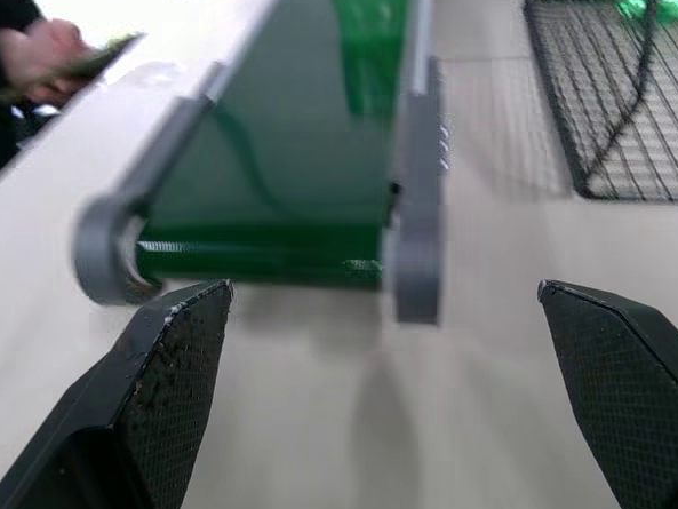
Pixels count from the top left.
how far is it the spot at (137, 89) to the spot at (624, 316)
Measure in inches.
15.3 in
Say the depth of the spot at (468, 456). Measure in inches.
5.5 in
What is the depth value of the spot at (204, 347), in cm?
8.5 cm
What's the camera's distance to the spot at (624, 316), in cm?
7.1 cm
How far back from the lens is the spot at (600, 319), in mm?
77 mm
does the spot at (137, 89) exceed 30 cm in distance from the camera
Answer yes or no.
yes
